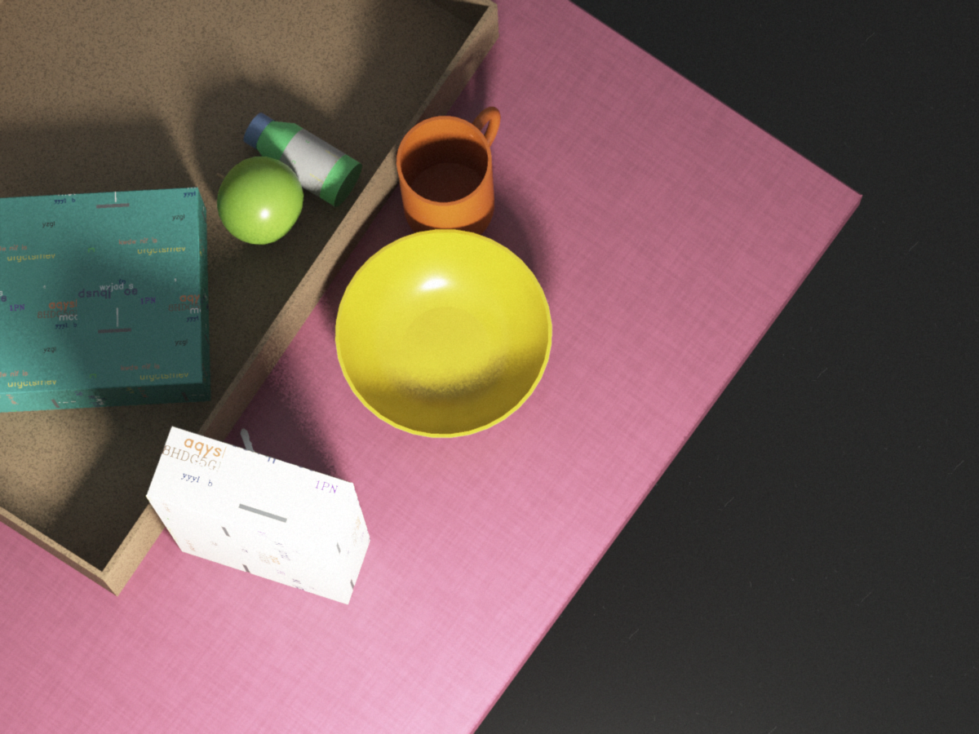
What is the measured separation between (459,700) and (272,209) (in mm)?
445

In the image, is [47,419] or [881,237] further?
[881,237]

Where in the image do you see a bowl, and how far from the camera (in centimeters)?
[443, 333], 241.1 centimeters

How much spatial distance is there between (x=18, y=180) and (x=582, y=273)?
505 mm

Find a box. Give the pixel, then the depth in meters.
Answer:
(260,515), 2.152 meters

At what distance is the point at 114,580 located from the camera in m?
2.322

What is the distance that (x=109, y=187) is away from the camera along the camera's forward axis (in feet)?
8.051

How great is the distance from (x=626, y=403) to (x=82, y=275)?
0.477m

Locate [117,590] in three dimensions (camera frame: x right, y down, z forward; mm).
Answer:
(-314, 188, 2347)

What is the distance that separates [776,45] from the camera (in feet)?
11.203

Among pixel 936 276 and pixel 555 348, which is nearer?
pixel 555 348

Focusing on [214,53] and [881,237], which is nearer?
[214,53]

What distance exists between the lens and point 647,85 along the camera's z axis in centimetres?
247.1

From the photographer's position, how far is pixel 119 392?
2.358 metres

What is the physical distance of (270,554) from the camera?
2.238m

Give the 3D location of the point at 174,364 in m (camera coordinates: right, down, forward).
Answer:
(-0.265, -0.002, 2.346)

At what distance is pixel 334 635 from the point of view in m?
2.349

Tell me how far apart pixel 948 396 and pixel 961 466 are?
0.282 feet

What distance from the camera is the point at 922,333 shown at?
3.315 m
